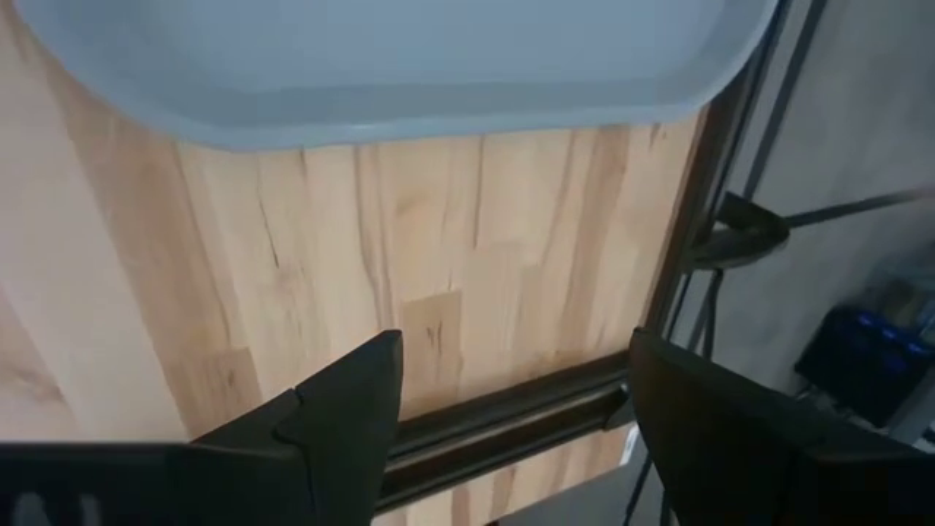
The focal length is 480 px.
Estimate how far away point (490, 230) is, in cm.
29.9
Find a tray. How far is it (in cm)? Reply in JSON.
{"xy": [241, 73], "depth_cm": 19.8}
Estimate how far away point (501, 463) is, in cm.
40.1
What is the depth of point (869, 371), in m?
2.454
